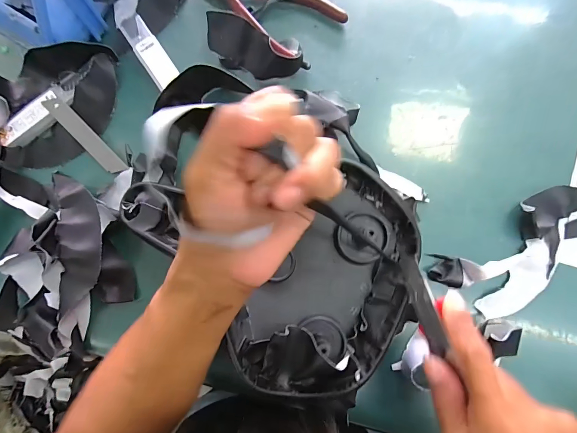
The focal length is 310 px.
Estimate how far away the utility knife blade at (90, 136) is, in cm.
31.2
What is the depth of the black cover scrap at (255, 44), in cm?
29.8
